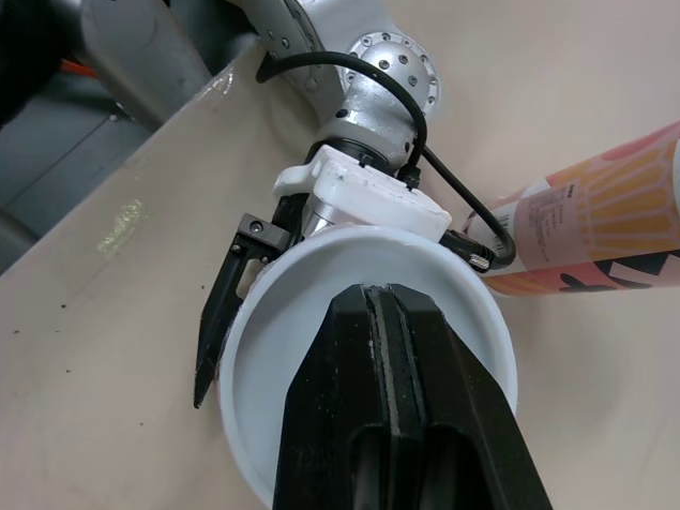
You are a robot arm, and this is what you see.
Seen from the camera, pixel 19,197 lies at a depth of 85.1 centimeters.
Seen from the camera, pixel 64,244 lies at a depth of 20.1 centimeters.
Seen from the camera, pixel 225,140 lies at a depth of 23.0 centimeters.
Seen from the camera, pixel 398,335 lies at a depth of 7.0 centimeters.
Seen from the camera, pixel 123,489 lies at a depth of 19.8 centimeters.
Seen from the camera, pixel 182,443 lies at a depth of 20.7 centimeters.
